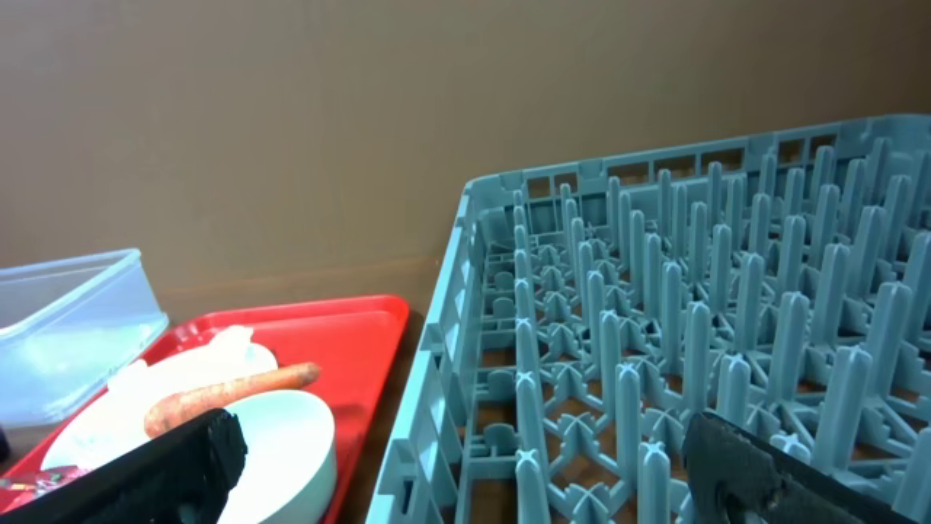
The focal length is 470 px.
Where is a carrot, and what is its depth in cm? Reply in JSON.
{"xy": [211, 395], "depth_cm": 36.8}
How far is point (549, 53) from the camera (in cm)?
52.0
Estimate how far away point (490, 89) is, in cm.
54.3
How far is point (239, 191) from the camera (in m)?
0.631
